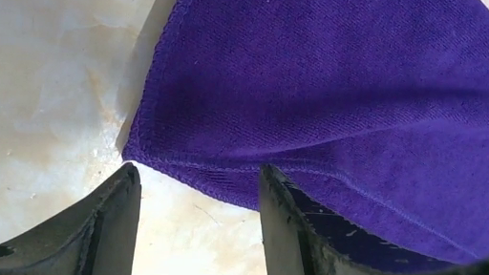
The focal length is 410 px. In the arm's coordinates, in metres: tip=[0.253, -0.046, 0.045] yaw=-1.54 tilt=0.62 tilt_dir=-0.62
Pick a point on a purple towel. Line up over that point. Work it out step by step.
Purple towel: at (342, 73)
Going straight down, the gripper lands at: (171, 143)
Error right in the image ≈ 0.089 m
Error up in the image ≈ 0.020 m
Image right, in the arm's axes = (cos(yaw), sin(yaw)) = (cos(-1.54), sin(-1.54)) = (0.031, -1.000)
Image up, in the arm's axes = (-sin(yaw), cos(yaw)) = (1.000, 0.031)
Move = error right × image right + error up × image up = 0.089 × (0.031, -1.000) + 0.020 × (1.000, 0.031) = (0.023, -0.088) m
Goal = tip + move = (0.253, -0.046) + (0.023, -0.088) = (0.276, -0.134) m
Length of the move = √(0.023² + (-0.088)²) = 0.091 m
Lined up before the move (within 0.02 m)? 0.091 ≥ 0.02, so no
